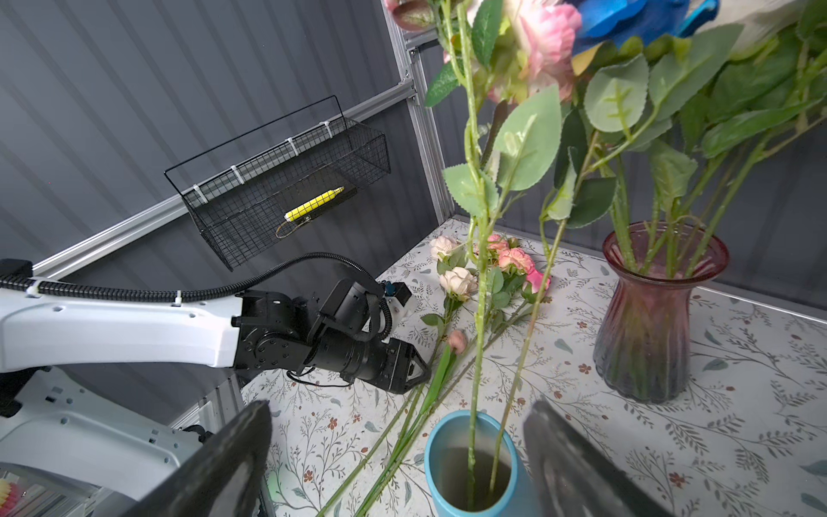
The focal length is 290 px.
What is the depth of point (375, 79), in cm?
74.0
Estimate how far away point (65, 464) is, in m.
0.273
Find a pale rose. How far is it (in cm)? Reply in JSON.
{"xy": [515, 257], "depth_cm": 60.6}
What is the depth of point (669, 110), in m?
0.167
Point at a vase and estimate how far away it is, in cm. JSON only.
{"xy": [642, 345], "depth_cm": 33.6}
